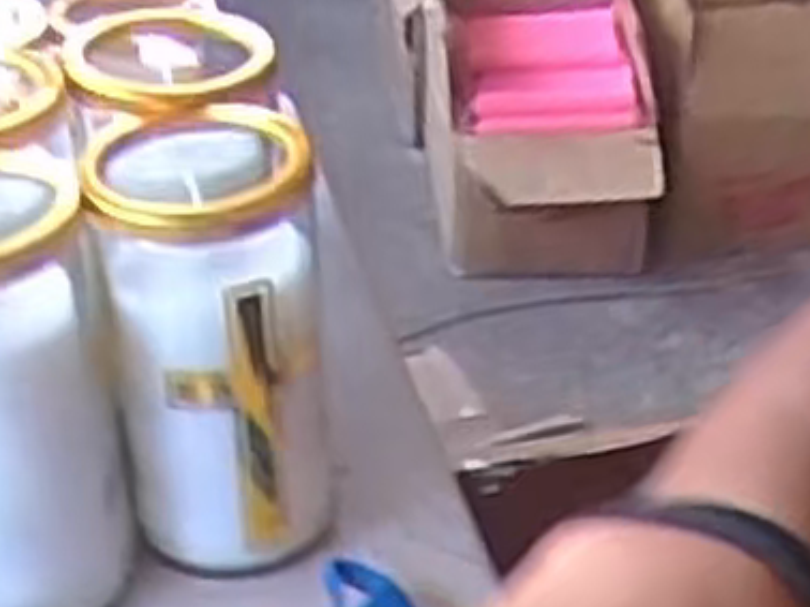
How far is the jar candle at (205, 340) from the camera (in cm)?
50.7
